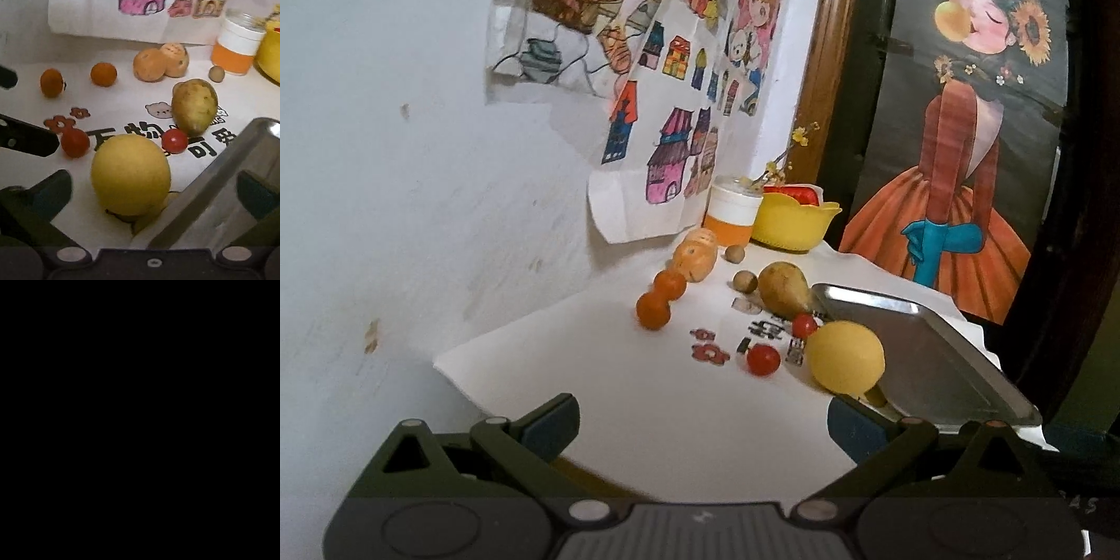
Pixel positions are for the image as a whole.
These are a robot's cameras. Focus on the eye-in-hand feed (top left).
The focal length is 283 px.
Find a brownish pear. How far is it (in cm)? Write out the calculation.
Pixel: (194, 105)
Endpoints: (192, 79), (197, 137)
Size in pixels = sqrt((197 - 192)**2 + (137 - 79)**2) = 58 px
Actual size ~ 6.4 cm
Distance from the camera = focal length * actual size / size in pixels = 283 * 6.4 / 58 = 31.2 cm
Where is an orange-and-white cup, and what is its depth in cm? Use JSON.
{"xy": [238, 50], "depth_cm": 47.9}
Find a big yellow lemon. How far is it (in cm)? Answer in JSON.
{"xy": [131, 178], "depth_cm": 17.5}
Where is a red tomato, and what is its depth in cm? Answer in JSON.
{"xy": [75, 143], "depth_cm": 22.8}
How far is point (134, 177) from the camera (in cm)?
17.5
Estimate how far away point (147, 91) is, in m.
0.37
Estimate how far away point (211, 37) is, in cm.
52.1
